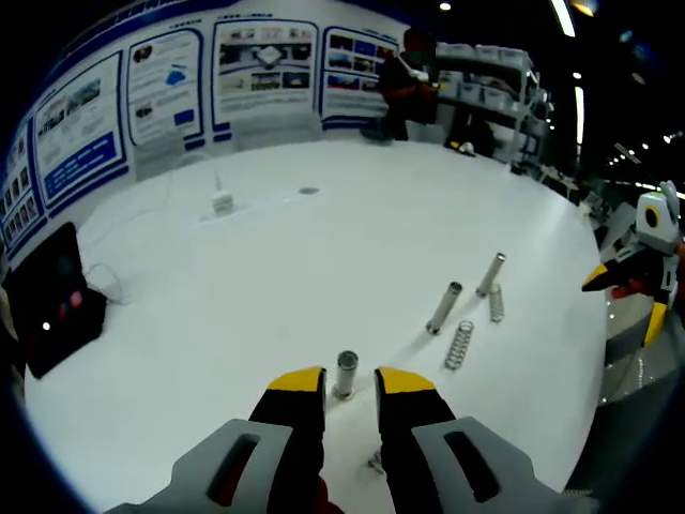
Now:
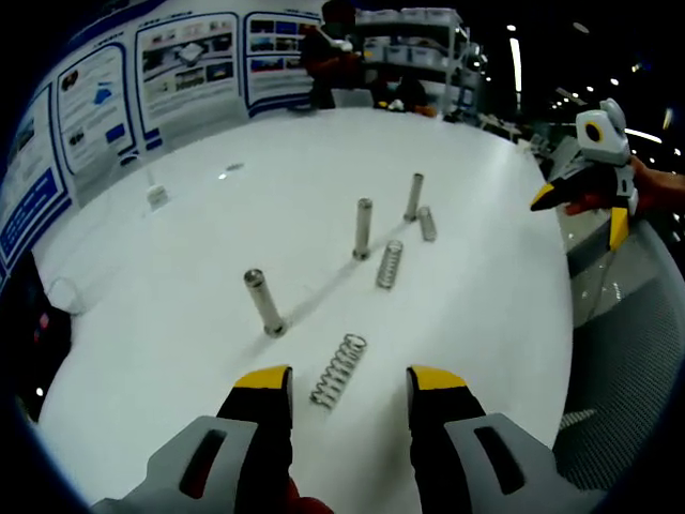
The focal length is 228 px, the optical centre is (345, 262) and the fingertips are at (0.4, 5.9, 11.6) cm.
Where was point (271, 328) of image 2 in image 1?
[339, 391]
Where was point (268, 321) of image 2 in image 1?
[339, 387]
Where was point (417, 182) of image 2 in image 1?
[498, 262]
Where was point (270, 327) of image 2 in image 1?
[339, 390]
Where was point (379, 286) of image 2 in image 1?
[446, 366]
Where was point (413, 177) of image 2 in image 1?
[495, 256]
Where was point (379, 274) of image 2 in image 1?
[448, 355]
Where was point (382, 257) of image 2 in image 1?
[454, 337]
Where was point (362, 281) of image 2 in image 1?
[431, 357]
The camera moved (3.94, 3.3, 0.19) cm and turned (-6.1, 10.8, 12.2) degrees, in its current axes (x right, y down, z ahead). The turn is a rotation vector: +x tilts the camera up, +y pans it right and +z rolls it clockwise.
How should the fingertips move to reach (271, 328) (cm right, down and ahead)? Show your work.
In image 1: (339, 391)
Lens distortion: too large to triangulate
Depth ~ 14.7 cm
Right of the camera ~ -5.2 cm
Down from the camera ~ 4.6 cm
Offset = (right, down, depth) - fingertips = (-5.2, 4.6, 14.7) - (0.4, 5.9, 11.6) = (-5.6, -1.3, 3.1) cm
Would the fingertips close on that exact spot? no
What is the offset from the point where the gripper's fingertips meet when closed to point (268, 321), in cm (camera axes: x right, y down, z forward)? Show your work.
In image 1: (339, 387)
Lens distortion: too large to triangulate
Depth ~ 13.9 cm
Right of the camera ~ -5.1 cm
Down from the camera ~ 3.9 cm
Offset = (right, down, depth) - fingertips = (-5.1, 3.9, 13.9) - (0.4, 5.9, 11.6) = (-5.5, -2.0, 2.3) cm
Would the fingertips close on that exact spot? no
